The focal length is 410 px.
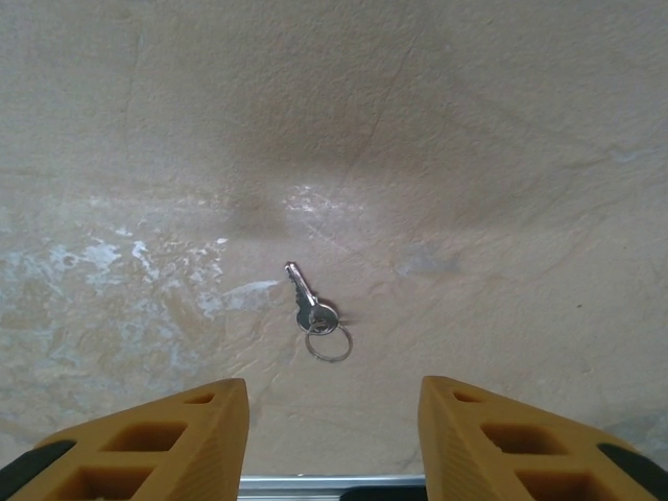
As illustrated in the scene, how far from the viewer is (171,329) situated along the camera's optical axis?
0.464 feet

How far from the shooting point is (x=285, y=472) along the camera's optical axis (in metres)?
0.189

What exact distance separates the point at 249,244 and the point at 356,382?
0.071m

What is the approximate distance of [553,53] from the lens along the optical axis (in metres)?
0.098

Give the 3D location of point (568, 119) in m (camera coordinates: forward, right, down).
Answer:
(0.106, 0.062, -0.033)

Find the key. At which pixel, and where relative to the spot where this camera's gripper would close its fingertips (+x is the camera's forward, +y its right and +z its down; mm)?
(311, 309), offset (43, -7, -13)

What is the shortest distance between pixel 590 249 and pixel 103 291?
155mm

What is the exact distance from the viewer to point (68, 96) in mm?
101

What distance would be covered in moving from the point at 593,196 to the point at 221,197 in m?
0.107

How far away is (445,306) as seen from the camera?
0.454 ft

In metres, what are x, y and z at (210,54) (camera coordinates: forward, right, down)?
(0.096, -0.029, -0.046)

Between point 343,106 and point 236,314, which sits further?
point 236,314

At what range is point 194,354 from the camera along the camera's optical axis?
5.83 inches

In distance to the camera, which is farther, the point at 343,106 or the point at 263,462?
the point at 263,462

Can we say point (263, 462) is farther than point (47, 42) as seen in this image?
Yes

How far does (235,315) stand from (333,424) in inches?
2.71

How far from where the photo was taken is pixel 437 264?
0.424 ft

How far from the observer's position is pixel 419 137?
0.108 m
